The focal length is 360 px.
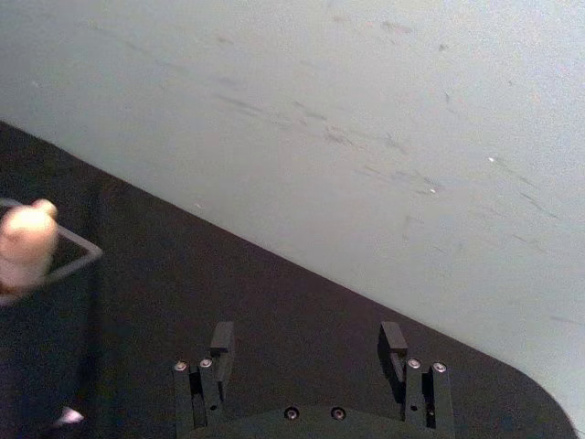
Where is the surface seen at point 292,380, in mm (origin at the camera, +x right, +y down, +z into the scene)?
(1, 136, 304)

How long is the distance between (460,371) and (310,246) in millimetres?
213

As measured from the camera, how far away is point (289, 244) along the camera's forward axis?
1.511 ft

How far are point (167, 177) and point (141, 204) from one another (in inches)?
2.10

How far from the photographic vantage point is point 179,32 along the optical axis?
1.355 feet

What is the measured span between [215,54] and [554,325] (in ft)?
1.587

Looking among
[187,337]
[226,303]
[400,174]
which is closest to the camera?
[187,337]

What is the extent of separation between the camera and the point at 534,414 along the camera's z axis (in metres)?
0.361

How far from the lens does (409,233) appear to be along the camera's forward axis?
407mm

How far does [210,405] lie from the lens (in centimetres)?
11.7

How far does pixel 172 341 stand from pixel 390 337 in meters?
0.210

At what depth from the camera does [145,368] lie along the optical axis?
270 mm

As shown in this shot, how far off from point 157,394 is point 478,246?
1.119 feet

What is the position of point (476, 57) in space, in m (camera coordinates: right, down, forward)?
(0.173, -0.151, 0.332)

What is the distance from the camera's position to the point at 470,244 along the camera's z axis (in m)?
0.390

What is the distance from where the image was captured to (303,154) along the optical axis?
0.415 metres

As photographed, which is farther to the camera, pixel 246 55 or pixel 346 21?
pixel 246 55

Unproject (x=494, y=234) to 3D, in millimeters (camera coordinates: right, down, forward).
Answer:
(216, 16, 379)

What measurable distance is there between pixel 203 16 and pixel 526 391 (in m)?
0.541

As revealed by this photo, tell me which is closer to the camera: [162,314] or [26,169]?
[162,314]

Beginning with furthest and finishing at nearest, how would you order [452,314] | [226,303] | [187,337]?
[452,314], [226,303], [187,337]

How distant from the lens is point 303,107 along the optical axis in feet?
1.305

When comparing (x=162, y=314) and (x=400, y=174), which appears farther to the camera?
(x=400, y=174)
